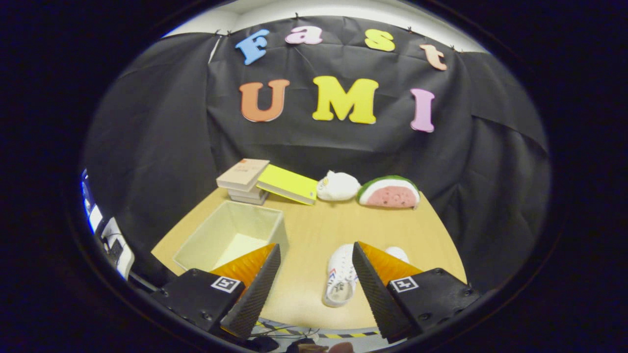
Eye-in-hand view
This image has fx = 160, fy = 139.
Which is farther away in this picture, the wooden table at column 324, row 225 or the yellow-green book at column 288, row 184?
(a) the wooden table (b) the yellow-green book
b

The white plush toy at column 337, row 187 — how wide is it in reality?
(a) 307 mm (b) 184 mm
b

Tell me the distance from the camera to the watermelon-slice toy at column 389, row 192.
(a) 620 mm (b) 1138 mm
a

